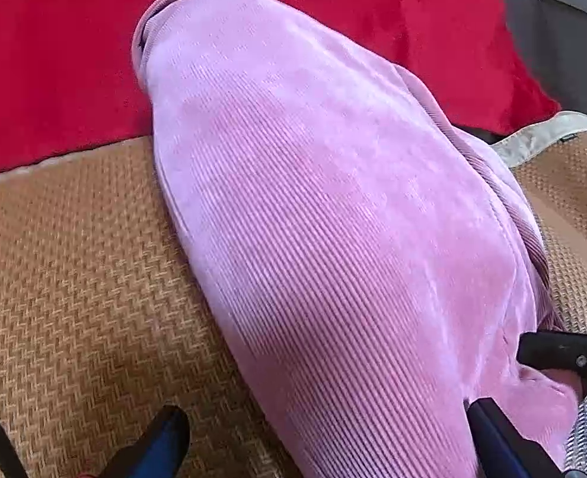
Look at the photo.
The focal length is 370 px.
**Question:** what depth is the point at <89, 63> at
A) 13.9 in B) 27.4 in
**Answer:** A

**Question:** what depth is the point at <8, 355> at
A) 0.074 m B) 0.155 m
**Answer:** B

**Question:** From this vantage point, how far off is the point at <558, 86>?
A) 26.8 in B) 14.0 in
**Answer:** A

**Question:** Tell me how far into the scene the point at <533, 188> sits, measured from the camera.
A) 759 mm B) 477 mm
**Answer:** B

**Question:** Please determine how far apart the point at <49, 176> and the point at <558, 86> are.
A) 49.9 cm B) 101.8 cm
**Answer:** B

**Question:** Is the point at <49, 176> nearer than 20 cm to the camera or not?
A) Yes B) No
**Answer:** B

